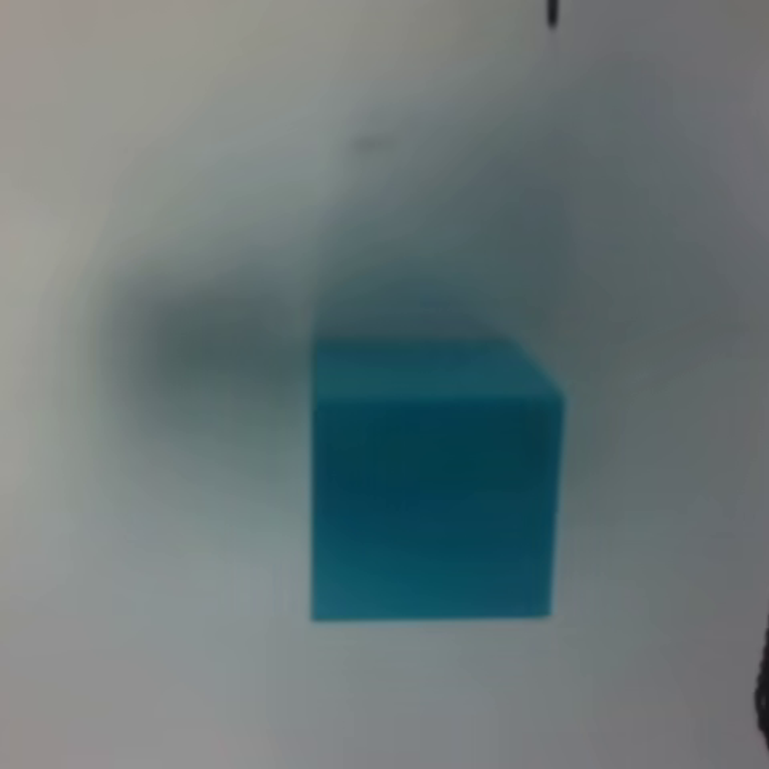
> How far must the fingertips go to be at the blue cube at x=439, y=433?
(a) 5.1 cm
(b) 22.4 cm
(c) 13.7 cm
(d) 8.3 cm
(a)
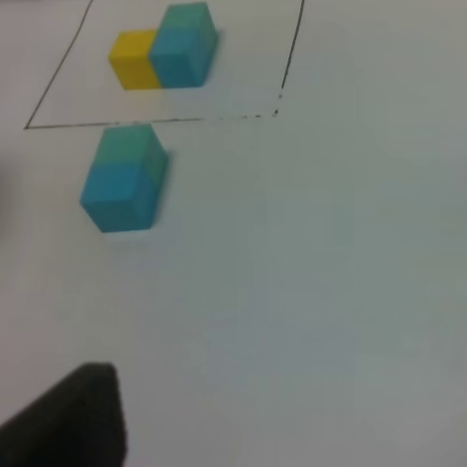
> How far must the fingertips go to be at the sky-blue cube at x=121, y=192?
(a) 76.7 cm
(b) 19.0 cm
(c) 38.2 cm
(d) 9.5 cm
(c)
